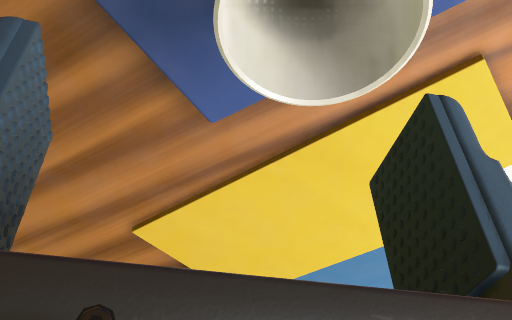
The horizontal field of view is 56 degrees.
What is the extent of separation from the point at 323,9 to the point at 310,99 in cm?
7.1

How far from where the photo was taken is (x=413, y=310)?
0.235 feet

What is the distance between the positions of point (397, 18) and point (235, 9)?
0.238 feet

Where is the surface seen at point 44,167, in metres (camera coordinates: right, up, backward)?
(-0.185, -0.007, -0.423)

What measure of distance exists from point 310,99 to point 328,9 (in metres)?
0.070

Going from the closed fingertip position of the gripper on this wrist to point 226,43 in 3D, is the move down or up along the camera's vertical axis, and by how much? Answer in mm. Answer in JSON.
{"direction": "up", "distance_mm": 35}

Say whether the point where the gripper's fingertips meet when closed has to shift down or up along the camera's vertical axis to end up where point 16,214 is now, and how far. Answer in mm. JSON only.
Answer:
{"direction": "down", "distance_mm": 25}

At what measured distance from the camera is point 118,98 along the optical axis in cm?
36.8

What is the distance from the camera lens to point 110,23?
0.321m

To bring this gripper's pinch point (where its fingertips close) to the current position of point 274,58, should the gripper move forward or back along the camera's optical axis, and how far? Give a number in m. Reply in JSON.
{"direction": "forward", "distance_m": 0.099}

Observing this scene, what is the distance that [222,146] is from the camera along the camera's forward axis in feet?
1.342

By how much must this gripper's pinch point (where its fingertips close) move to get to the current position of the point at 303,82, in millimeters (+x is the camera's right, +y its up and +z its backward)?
(28, 24, -93)

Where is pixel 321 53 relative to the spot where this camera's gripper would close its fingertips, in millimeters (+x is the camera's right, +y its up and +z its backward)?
(39, 40, -107)

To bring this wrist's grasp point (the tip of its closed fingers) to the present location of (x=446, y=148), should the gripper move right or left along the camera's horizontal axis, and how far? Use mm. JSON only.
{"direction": "right", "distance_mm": 51}

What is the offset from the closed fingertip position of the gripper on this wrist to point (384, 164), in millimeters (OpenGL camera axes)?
(44, -13, -11)

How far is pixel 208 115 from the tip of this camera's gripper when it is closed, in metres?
0.220

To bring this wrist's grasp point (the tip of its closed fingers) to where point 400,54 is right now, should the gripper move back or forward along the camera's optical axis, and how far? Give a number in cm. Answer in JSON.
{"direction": "forward", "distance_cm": 7.1}

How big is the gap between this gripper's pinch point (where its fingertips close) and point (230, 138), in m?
0.272

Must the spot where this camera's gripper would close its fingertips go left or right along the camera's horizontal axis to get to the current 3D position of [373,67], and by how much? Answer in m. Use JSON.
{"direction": "right", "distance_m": 0.058}

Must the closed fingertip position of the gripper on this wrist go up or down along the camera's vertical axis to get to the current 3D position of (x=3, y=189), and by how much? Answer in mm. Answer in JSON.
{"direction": "down", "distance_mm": 18}
